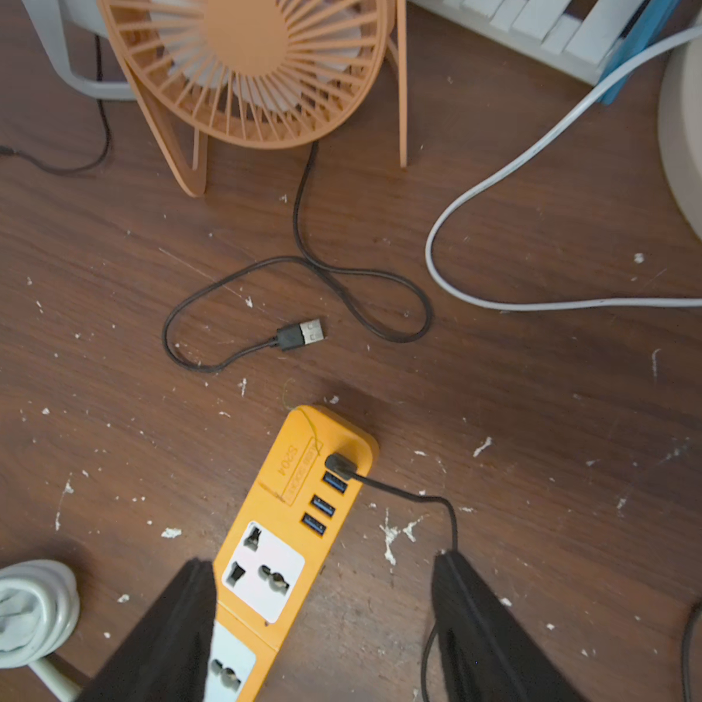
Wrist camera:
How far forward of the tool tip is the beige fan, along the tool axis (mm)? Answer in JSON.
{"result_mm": 170}
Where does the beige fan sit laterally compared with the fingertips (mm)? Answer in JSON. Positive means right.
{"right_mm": -22}
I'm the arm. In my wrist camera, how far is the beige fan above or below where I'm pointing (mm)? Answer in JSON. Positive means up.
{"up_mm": 118}
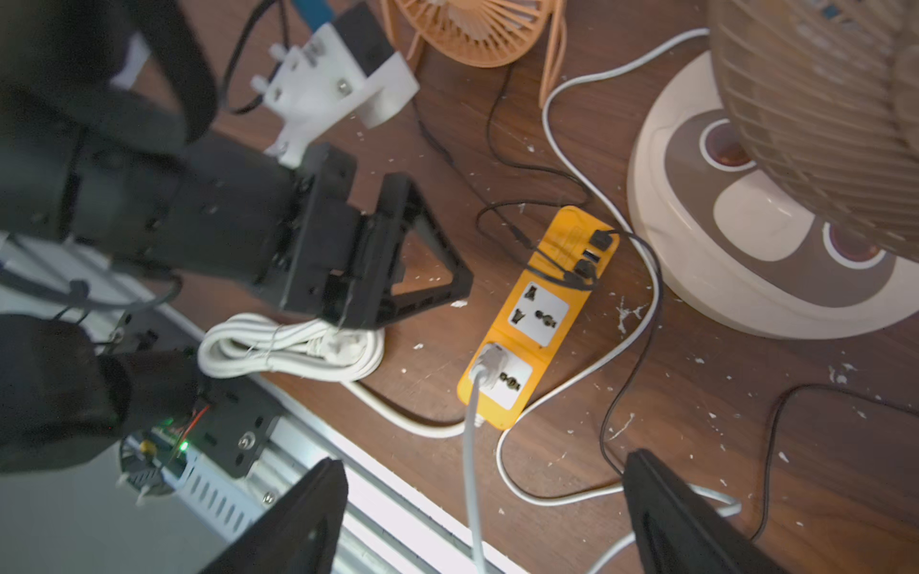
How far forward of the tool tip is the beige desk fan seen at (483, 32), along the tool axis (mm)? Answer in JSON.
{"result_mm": 244}
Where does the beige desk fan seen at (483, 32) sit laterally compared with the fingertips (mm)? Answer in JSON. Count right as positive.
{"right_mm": 8}
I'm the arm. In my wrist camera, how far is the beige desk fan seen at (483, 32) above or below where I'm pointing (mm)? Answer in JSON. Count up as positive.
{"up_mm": 143}
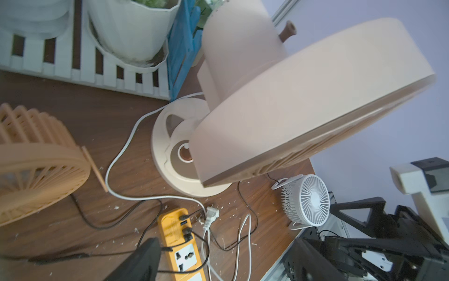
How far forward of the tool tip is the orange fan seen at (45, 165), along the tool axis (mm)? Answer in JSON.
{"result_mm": 56}
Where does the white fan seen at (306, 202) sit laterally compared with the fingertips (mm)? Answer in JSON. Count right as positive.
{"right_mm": 202}
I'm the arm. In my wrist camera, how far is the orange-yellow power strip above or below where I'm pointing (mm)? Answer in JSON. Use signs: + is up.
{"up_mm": -197}
